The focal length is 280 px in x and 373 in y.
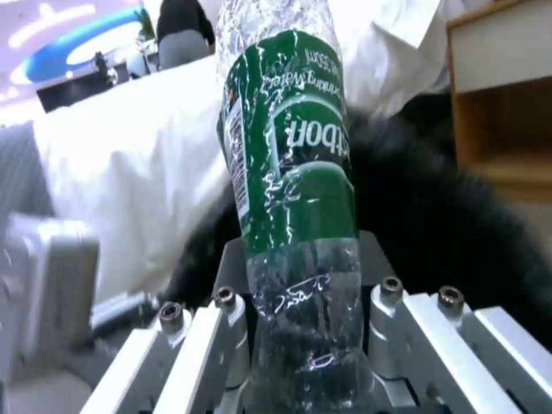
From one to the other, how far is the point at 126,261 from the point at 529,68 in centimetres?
98.2

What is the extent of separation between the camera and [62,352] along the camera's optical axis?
13.2 cm

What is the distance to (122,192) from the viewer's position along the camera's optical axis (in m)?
0.429

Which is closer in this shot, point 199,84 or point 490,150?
point 199,84

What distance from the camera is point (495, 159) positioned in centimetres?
95.0

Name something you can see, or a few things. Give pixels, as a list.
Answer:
- clear bottle (290,172)

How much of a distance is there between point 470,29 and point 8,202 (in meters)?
1.060

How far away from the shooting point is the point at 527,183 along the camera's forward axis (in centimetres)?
81.4

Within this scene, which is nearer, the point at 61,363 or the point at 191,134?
the point at 61,363

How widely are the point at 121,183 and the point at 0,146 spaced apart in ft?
0.491

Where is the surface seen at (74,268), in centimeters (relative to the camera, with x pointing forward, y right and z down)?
(13.4, -9.6, 2.3)

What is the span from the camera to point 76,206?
398 millimetres

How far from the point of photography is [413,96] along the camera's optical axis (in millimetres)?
813

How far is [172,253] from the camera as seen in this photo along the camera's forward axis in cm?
48.3

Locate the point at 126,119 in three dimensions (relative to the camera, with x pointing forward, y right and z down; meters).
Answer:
(0.447, -0.237, -0.101)

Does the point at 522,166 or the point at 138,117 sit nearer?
the point at 138,117

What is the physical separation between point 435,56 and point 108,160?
32.60 inches

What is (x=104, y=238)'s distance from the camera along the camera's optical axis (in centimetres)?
41.2
